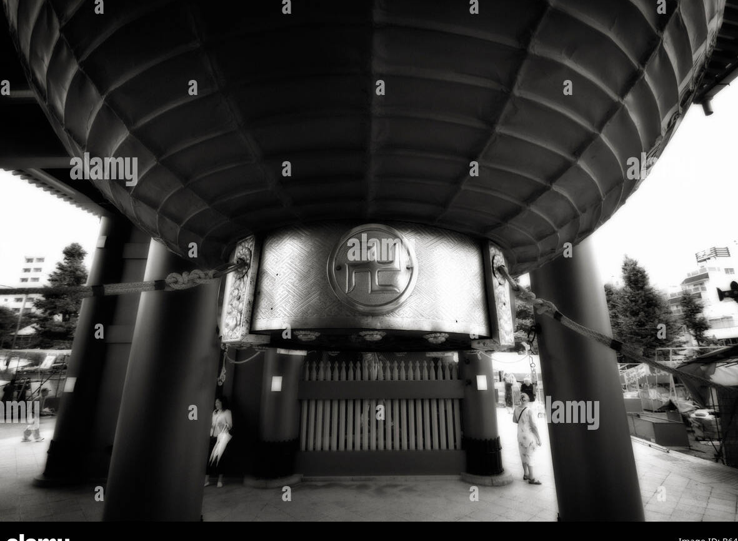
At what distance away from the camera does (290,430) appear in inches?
275

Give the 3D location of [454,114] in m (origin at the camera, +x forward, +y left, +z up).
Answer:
(0.87, -0.21, 0.37)

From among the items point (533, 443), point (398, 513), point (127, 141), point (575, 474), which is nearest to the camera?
point (127, 141)

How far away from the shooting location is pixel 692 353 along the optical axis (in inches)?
841

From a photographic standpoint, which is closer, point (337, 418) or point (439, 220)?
point (439, 220)

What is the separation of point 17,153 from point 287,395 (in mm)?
5295

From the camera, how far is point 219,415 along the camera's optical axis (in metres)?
6.66

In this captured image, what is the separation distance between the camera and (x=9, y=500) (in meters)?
5.75

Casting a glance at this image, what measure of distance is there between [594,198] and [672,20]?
0.50 meters

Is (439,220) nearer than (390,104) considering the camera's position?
No

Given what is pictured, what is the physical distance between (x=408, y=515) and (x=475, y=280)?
16.9 ft

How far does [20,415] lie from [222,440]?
2805 mm

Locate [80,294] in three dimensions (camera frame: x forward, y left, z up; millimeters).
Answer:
(1288, 1001, -85)

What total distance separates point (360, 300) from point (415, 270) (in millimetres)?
219

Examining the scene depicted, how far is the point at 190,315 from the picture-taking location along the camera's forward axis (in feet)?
9.74

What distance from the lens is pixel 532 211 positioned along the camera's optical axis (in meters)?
1.25

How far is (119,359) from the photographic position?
7.00m

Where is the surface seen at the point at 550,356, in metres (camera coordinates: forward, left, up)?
(3.14, -1.62, -0.77)

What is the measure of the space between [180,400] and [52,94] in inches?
93.9

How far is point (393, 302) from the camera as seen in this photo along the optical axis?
4.02 feet

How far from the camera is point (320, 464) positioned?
7.05 m

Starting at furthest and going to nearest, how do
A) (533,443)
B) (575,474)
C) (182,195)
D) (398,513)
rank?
(533,443) → (398,513) → (575,474) → (182,195)
